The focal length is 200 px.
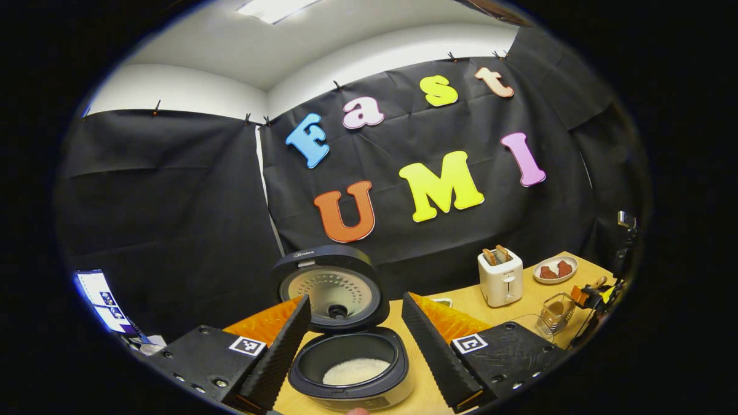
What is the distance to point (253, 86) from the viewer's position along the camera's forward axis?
59.21 inches

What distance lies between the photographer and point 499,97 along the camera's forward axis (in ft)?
2.26

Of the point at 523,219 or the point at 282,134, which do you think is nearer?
the point at 523,219

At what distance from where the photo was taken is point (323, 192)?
0.98 m

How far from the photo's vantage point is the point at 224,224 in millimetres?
775

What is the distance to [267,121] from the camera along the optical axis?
43.69 inches

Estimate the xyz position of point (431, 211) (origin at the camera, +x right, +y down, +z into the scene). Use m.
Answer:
(0.267, 0.017, 0.810)

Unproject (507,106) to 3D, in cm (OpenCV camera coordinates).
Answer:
(71.4, -58.4, 68.3)

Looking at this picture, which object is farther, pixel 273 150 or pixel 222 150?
pixel 273 150

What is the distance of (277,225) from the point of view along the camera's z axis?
103.7 cm

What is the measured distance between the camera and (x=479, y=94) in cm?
72.7

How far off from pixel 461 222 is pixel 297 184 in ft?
2.84

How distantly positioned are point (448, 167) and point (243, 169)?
1.07 m

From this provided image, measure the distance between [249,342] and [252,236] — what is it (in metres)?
1.03

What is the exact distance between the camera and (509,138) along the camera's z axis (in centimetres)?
68.6

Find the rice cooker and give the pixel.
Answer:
(350, 364)

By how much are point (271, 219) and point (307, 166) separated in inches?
16.45

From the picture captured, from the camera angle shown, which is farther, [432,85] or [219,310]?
[432,85]
